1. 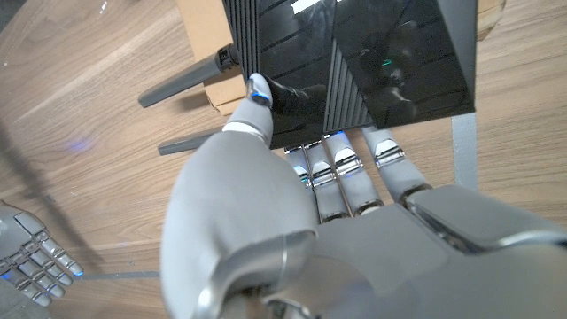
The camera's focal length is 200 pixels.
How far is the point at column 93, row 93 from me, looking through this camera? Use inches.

12.1

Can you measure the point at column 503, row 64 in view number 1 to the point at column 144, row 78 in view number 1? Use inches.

15.4

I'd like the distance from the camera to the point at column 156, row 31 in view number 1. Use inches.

9.5

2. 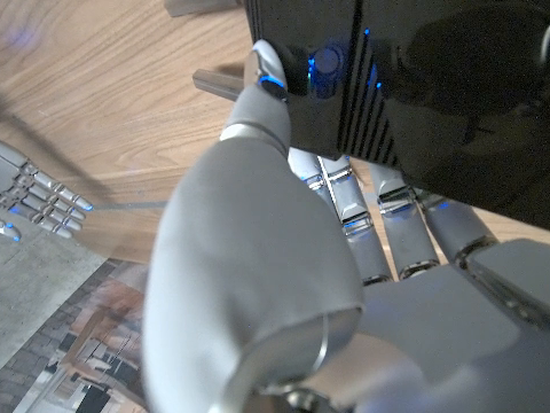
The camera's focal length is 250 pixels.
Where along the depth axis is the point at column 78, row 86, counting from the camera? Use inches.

16.0

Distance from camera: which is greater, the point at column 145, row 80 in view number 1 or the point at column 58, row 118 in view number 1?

point at column 58, row 118 in view number 1

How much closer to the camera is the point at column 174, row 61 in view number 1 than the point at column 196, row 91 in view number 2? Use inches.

2.8

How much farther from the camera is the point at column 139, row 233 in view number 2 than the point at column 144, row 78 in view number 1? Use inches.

18.5

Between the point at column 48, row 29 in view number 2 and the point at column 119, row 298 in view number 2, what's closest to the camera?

point at column 48, row 29 in view number 2

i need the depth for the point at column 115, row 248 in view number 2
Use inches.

36.5

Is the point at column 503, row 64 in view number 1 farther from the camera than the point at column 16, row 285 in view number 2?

no

